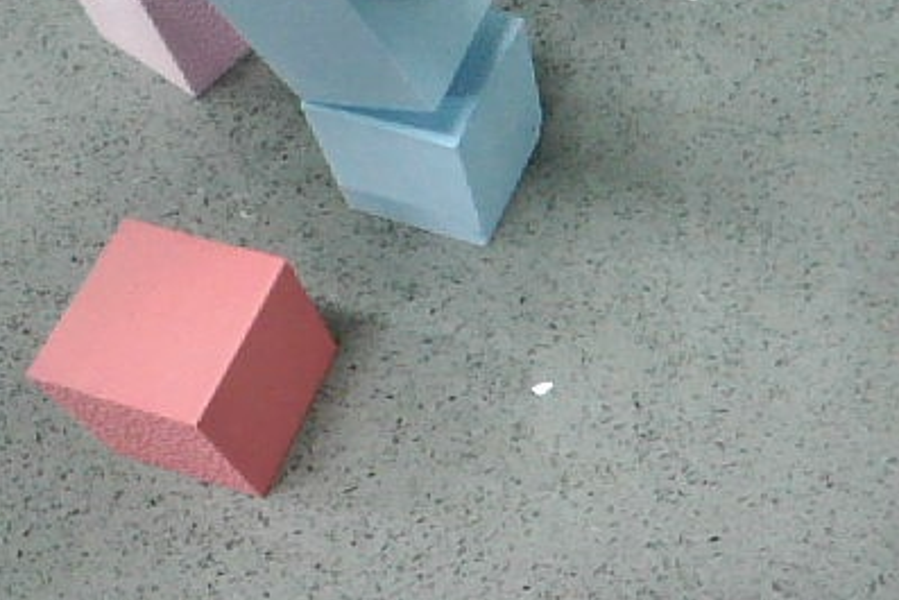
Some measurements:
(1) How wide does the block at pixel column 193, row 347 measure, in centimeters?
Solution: 8.2 centimeters
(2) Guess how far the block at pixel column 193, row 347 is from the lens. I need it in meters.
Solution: 0.344 meters
